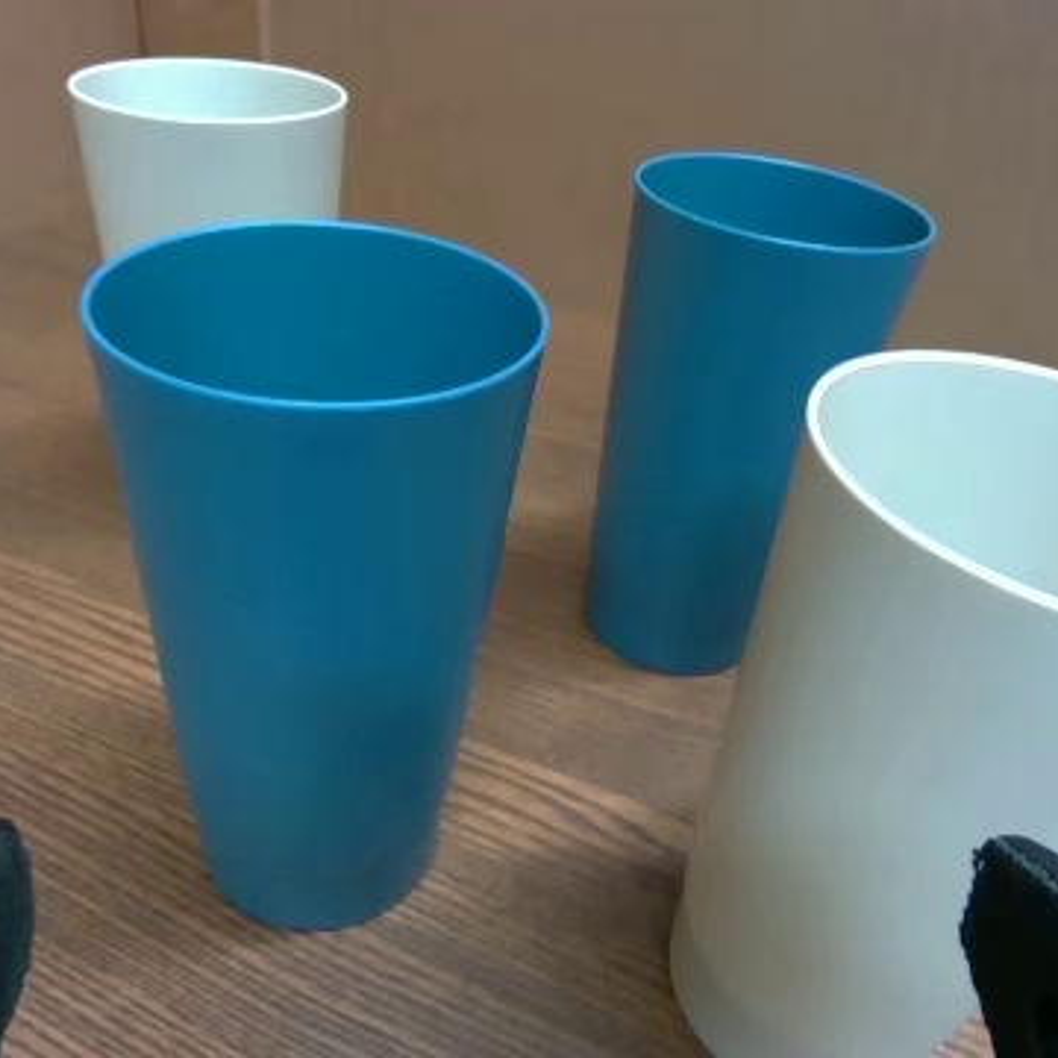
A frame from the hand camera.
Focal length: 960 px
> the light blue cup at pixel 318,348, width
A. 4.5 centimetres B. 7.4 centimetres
B.
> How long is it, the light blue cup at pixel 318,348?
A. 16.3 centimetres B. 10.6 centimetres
A.
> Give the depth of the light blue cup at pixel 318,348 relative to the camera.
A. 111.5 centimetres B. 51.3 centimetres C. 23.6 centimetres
C.
